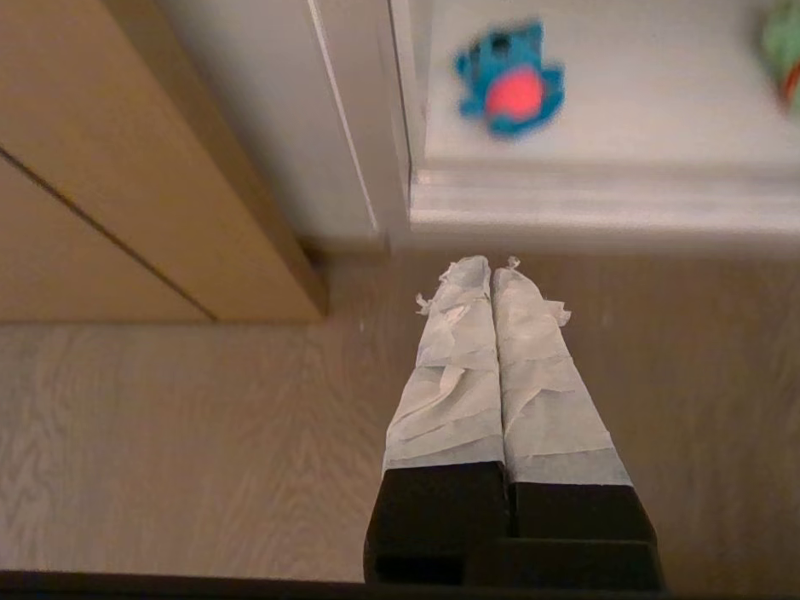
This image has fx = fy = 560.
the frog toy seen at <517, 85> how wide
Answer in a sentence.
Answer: The frog toy seen at <517, 85> is approximately 12.9cm in width.
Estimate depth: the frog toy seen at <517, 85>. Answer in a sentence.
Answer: The camera sees the frog toy seen at <517, 85> at a depth of 75.3cm.
